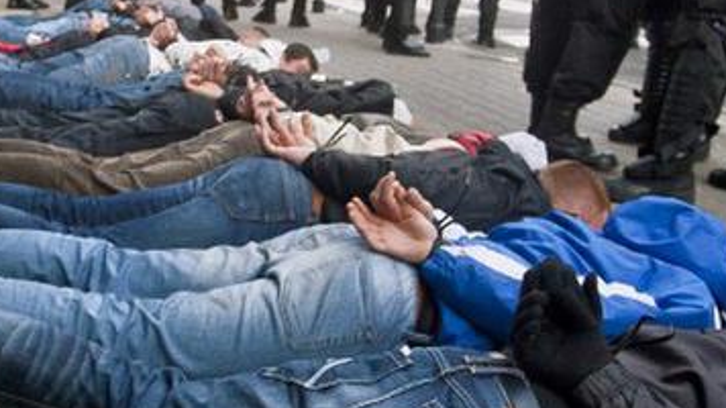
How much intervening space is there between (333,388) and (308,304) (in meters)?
0.48

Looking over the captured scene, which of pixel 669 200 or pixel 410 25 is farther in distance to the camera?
pixel 410 25

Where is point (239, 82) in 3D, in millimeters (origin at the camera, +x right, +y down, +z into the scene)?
(-483, -477, 4489)

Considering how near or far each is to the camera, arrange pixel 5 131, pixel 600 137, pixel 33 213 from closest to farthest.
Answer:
pixel 33 213
pixel 5 131
pixel 600 137

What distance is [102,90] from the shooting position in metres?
4.54

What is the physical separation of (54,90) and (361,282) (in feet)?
7.74

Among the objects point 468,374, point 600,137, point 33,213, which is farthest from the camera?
point 600,137

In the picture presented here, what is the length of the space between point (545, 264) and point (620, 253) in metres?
0.75

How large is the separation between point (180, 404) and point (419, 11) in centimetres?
1414

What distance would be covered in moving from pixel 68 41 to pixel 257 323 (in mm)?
4028

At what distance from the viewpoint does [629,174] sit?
4576 millimetres

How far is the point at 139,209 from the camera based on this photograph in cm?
317

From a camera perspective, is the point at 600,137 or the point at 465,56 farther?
the point at 465,56

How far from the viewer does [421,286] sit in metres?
2.56

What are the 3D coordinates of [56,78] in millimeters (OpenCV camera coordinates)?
(-1274, -523, 4782)

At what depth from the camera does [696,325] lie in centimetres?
241

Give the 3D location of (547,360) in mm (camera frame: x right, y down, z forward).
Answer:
(305, 256, 1886)

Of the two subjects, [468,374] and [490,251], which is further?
[490,251]

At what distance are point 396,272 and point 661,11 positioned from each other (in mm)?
3338

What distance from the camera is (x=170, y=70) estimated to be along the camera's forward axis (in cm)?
553

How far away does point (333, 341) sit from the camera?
242 cm

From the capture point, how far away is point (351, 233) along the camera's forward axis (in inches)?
111

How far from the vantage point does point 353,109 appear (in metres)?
4.51
